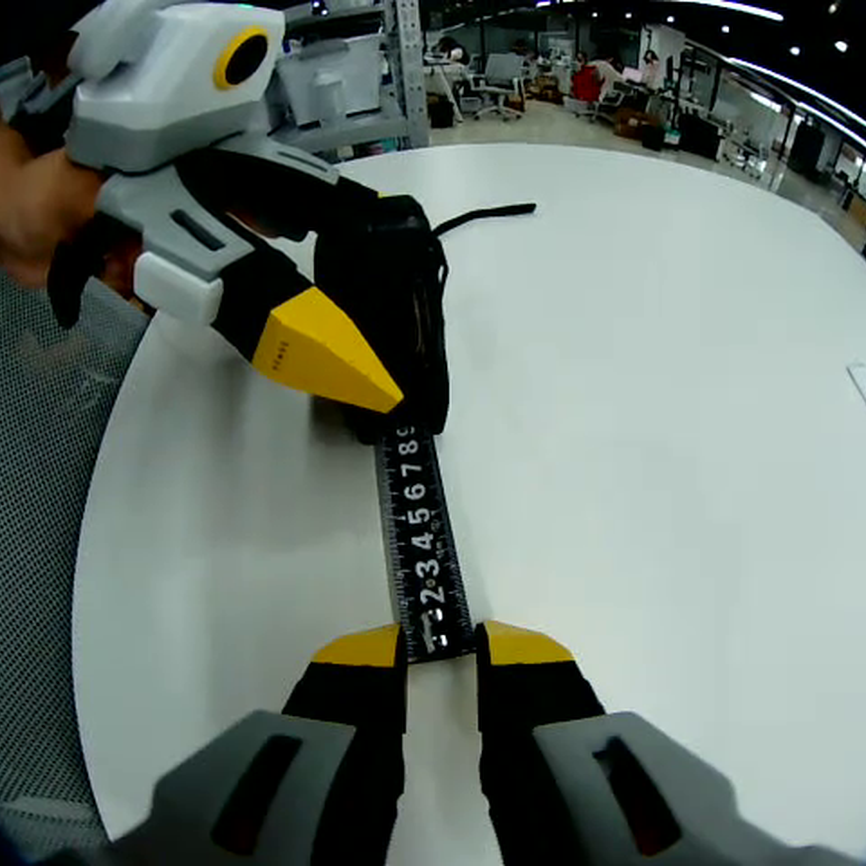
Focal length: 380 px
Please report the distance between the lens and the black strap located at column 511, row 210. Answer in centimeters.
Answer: 26.4 centimeters, roughly.
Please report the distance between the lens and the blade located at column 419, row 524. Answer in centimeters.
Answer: 13.4 centimeters, roughly.
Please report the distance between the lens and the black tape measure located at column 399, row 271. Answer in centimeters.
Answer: 11.7 centimeters, roughly.
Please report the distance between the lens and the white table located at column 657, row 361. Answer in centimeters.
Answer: 18.3 centimeters, roughly.
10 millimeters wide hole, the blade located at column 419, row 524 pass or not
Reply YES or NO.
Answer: NO.
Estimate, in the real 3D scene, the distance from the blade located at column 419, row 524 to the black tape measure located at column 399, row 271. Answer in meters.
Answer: They're about 0.088 meters apart.
